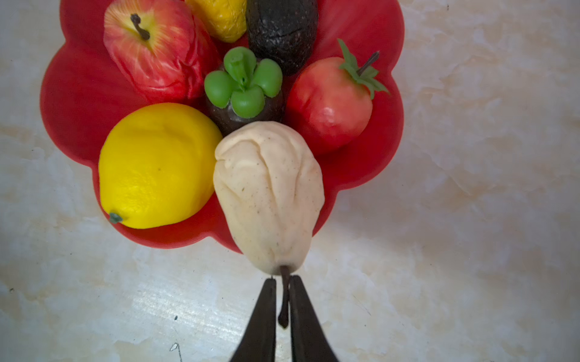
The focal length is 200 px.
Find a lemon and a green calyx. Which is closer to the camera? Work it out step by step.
Lemon: pixel (156, 160), depth ≈ 10.8 cm
Green calyx: pixel (250, 80), depth ≈ 13.0 cm
Comparison: 10.8 < 13.0
Closer: lemon
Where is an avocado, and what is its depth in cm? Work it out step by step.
Pixel: (282, 21)
Edge pixels: (248, 38), (315, 38)
Span in the image = 315 − 248 = 67 px
Actual span ≈ 5.2 cm
Depth = focal length × actual span / span in the image = 200 × 5.2 / 67 = 15.5 cm
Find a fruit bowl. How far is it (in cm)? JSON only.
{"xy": [87, 94], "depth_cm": 14.9}
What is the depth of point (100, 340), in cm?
16.7
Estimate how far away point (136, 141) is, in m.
0.109
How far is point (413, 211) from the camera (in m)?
0.185
